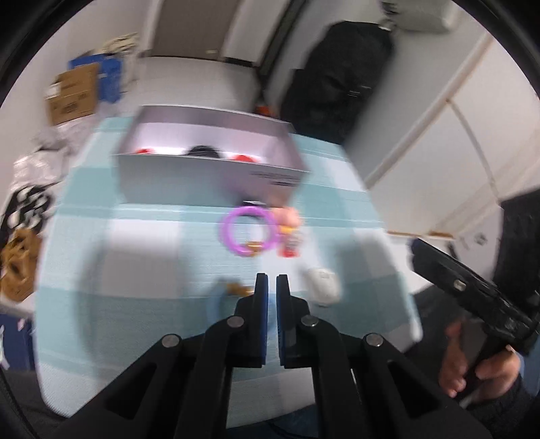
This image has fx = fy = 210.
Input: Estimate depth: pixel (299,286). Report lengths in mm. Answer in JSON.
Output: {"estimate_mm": 203}
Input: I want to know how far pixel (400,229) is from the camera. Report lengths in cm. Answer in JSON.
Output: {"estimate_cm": 84.4}
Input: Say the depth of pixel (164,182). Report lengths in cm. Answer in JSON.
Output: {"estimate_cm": 17.0}
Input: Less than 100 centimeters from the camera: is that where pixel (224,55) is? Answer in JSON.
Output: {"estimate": false}
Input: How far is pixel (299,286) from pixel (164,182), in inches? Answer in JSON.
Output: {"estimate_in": 6.5}
